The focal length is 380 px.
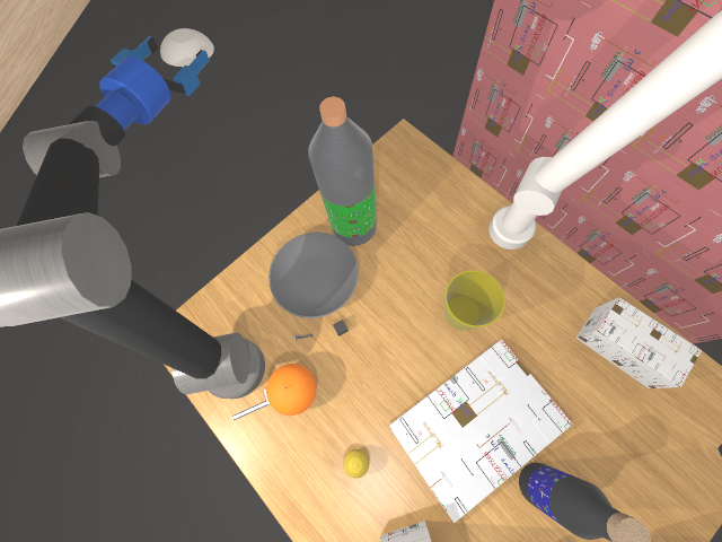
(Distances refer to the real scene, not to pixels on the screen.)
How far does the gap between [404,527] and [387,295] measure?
0.36 metres

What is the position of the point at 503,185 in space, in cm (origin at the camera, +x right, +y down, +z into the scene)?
(43.5, -26.0, 114.4)

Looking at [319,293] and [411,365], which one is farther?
[319,293]

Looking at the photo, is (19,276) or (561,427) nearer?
(19,276)

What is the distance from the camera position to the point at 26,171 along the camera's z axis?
75.26 inches

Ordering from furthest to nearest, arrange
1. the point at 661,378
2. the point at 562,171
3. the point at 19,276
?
1. the point at 661,378
2. the point at 562,171
3. the point at 19,276

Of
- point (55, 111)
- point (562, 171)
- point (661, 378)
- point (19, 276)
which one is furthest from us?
point (55, 111)

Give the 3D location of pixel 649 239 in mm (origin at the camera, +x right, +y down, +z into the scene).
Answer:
(673, -72, 877)

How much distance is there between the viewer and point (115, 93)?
0.57m

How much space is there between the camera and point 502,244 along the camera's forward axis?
681 mm

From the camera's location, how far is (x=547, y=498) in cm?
46.8

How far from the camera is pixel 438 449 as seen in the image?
1.893ft

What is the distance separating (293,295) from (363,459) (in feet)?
0.97

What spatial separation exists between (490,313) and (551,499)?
257 mm

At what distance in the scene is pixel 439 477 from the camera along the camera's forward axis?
56.5 centimetres

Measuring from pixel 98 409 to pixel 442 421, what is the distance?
1520 millimetres

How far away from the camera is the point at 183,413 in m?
1.47

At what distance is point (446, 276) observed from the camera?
684mm

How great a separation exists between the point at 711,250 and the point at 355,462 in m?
0.83

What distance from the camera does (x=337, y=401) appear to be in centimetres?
62.6

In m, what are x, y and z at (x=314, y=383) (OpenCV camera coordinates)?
(-0.074, 0.178, 0.594)

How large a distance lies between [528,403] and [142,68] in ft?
2.62
